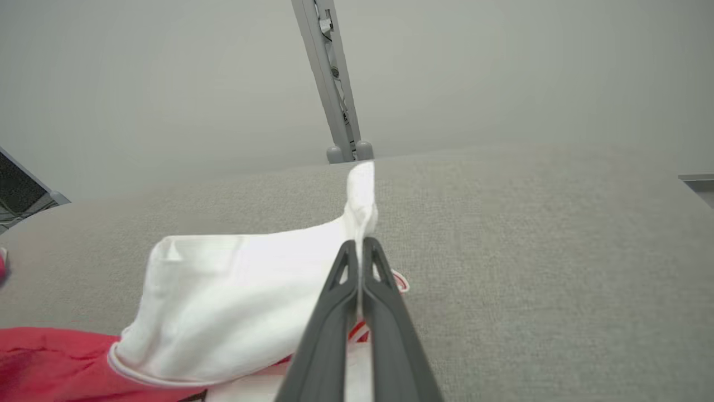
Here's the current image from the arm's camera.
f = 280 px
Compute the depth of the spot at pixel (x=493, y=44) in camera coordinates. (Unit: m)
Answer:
Roughly 0.481 metres.
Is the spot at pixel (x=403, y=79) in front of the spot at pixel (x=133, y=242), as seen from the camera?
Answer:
No.
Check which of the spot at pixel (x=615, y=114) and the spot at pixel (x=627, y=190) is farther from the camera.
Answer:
The spot at pixel (x=615, y=114).
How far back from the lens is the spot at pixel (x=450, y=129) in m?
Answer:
Roughly 0.604 metres.
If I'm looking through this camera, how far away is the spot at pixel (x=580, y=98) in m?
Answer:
Roughly 0.516 metres.
